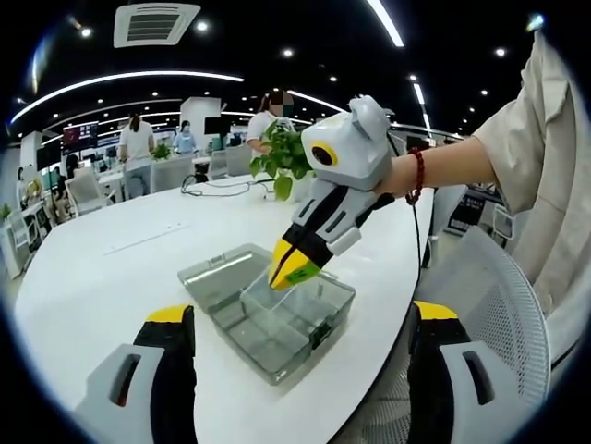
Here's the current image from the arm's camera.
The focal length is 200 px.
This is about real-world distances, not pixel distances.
[request] how far is it pixel (370, 143) to pixel (188, 117)
[reply] 600.4 cm
[request] Pixel (393, 369) is how far from pixel (242, 246)?
[reply] 32.6 cm
[request] How far away from the viewer does pixel (203, 176) sit?
[reply] 260.7 cm
[request] what depth is pixel (242, 246) at
[reply] 36.0 cm
[request] depth from camera for pixel (370, 143)
[reply] 14.8 cm
